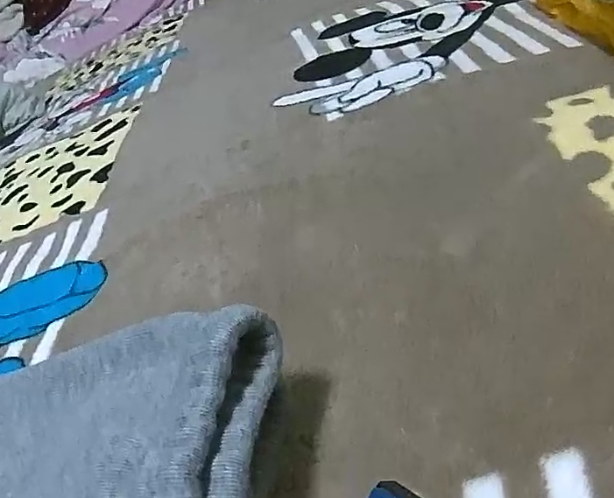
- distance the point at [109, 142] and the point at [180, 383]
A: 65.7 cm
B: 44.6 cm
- B
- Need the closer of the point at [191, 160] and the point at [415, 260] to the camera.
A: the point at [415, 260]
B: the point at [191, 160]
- A
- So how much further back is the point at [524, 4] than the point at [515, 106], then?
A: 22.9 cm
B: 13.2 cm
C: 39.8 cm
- B
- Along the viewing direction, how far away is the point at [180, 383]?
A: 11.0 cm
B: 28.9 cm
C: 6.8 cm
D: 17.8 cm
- D
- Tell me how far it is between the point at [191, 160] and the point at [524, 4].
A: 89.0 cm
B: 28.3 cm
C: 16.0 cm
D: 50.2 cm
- B
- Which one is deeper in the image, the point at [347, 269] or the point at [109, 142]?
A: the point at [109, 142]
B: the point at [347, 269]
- A
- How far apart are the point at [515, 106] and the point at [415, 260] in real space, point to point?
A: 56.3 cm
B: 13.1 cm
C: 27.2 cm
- B
